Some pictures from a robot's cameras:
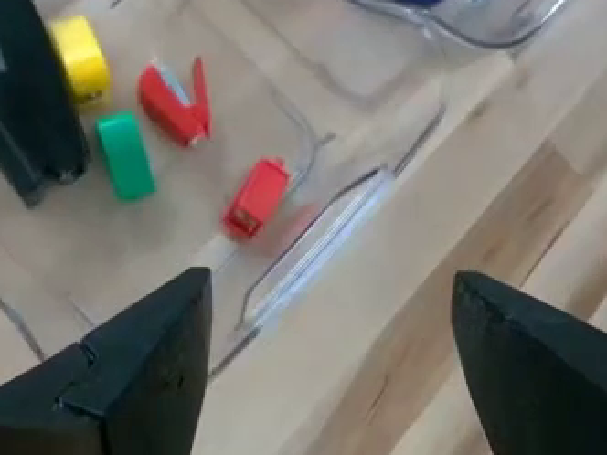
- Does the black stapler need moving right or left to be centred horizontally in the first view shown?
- right
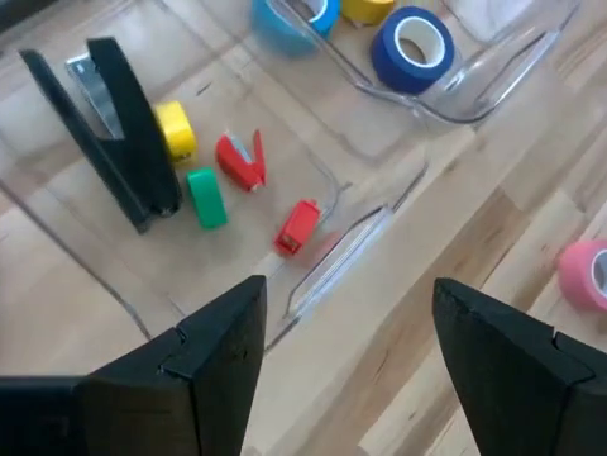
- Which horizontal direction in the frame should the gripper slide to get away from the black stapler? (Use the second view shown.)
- right
